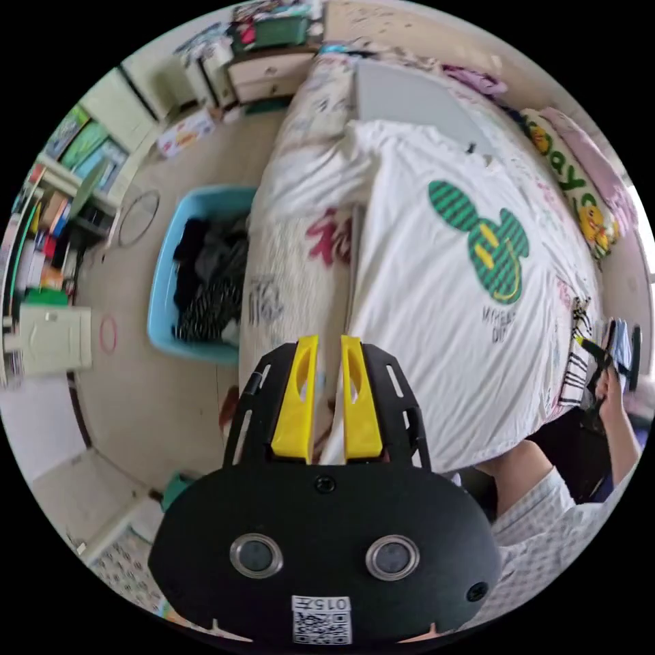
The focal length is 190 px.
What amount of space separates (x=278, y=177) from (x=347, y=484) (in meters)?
0.43

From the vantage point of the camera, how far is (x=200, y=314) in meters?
0.57

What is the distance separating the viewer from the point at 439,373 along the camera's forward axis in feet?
0.87

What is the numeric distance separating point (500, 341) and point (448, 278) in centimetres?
16.4

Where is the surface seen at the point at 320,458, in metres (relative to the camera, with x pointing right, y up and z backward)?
(-0.017, -0.197, -0.268)

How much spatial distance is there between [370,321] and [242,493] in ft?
0.79

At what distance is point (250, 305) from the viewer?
0.29 metres

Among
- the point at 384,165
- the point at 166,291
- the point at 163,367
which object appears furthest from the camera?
the point at 163,367

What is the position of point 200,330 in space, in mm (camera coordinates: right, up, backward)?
(-456, 15, -579)

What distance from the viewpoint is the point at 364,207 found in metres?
0.27

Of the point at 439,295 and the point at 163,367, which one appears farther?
the point at 163,367

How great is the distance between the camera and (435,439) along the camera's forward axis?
269mm

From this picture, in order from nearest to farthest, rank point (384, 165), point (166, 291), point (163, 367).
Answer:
point (384, 165), point (166, 291), point (163, 367)

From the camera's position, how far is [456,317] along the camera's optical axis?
268mm

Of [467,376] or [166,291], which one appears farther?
[166,291]

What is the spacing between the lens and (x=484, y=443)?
0.920ft

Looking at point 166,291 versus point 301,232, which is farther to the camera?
point 166,291

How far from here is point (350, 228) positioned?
278 millimetres

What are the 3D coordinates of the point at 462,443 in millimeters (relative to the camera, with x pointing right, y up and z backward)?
(246, -204, -274)

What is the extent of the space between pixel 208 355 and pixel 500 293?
0.74 m

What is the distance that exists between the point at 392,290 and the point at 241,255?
0.55m

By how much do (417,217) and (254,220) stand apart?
0.944 ft

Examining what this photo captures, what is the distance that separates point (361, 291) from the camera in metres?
0.26
